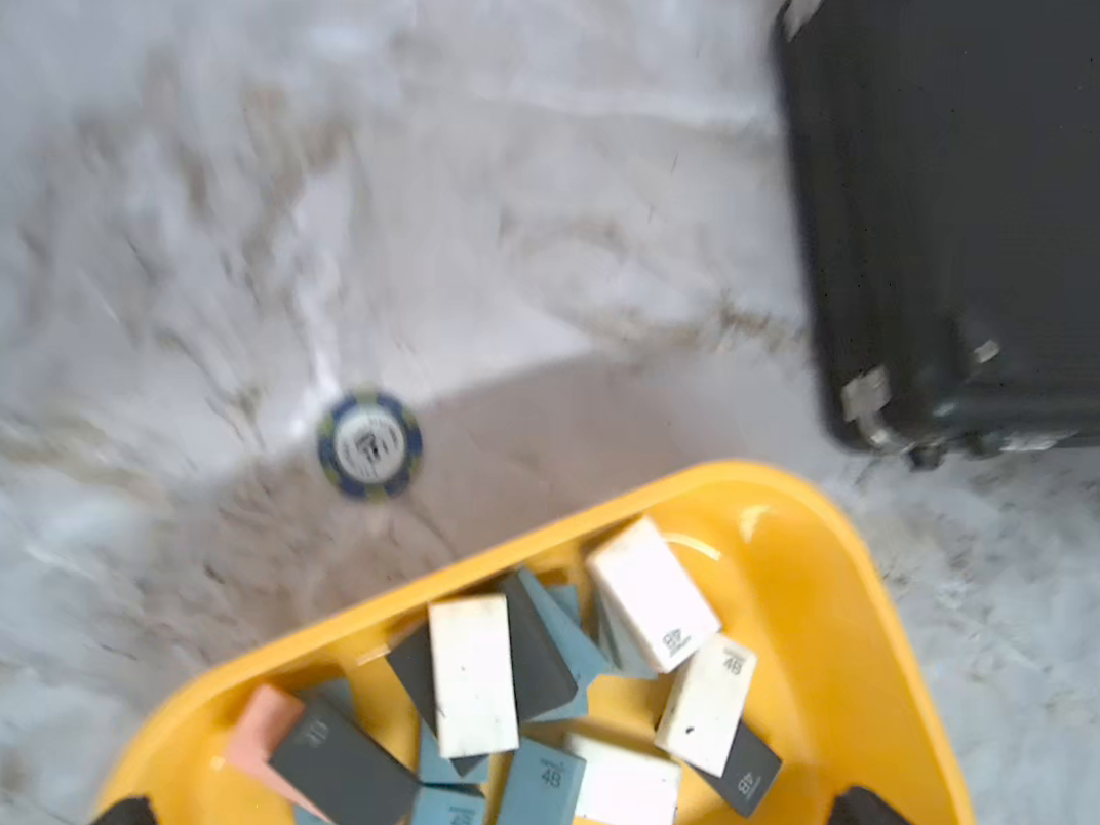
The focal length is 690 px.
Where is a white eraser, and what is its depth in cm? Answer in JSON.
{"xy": [468, 623], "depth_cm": 21.8}
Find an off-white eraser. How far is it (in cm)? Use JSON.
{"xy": [660, 601], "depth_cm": 23.2}
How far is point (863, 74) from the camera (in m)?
0.274
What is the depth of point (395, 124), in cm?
29.6
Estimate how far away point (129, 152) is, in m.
0.274
